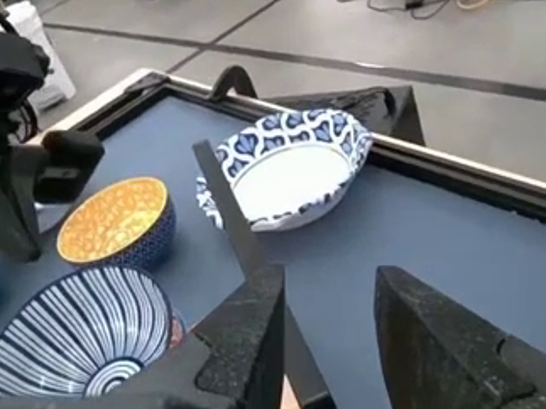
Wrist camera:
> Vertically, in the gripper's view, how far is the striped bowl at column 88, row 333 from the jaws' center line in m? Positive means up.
-0.156
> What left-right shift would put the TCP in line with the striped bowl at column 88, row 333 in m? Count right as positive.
-0.137
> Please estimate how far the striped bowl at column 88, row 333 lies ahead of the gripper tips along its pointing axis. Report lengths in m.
0.207
